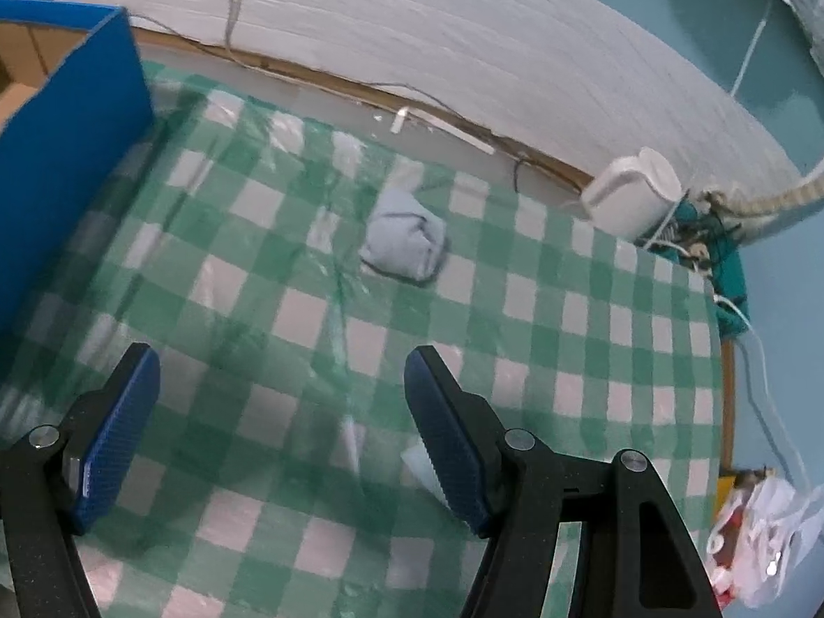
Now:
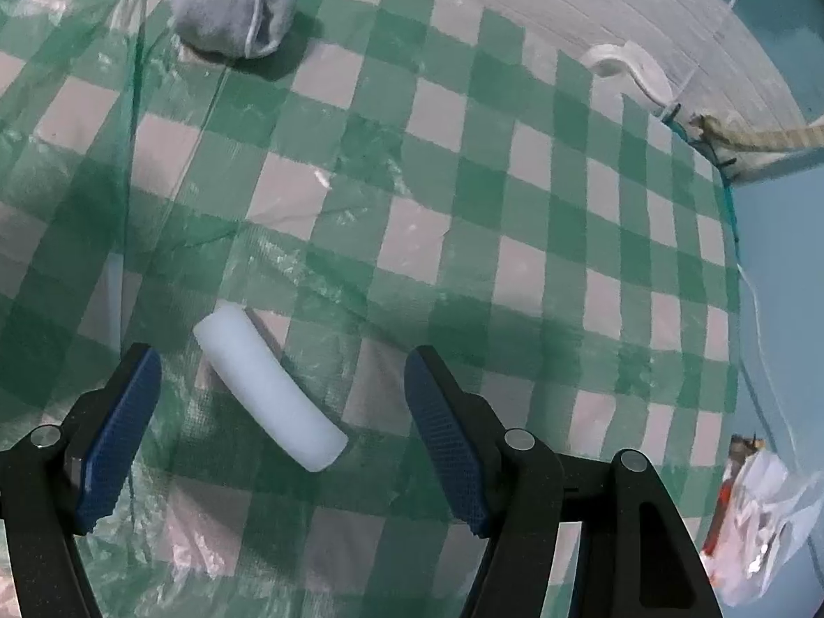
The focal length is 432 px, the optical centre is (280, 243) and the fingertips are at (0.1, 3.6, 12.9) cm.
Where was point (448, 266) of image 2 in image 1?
[527, 396]
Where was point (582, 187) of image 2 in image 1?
[607, 327]
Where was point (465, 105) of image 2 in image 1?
[535, 287]
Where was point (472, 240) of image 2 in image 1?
[541, 377]
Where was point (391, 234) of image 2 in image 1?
[497, 382]
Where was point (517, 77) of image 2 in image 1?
[567, 258]
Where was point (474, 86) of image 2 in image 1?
[540, 271]
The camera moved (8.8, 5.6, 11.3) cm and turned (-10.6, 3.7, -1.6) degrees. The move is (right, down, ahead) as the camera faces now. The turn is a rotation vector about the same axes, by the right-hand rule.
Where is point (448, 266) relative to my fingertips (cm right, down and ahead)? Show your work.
Match in image 1: (527, 396)
Lens distortion: too large to triangulate
Depth ≈ 18.1 cm
Right of the camera ≈ 7.4 cm
Down from the camera ≈ 1.0 cm
From the fingertips = (right, down, depth) - fingertips = (7.4, 1.0, 18.1) - (0.1, 3.6, 12.9) = (7.3, -2.6, 5.2) cm
Would closing now pinch that exact spot? no
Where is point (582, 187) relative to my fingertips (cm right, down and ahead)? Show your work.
Match in image 1: (607, 327)
Lens distortion: too large to triangulate
Depth ≈ 20.1 cm
Right of the camera ≈ 17.3 cm
Down from the camera ≈ -3.2 cm
From the fingertips = (right, down, depth) - fingertips = (17.3, -3.2, 20.1) - (0.1, 3.6, 12.9) = (17.2, -6.8, 7.2) cm
Would closing now pinch that exact spot? no
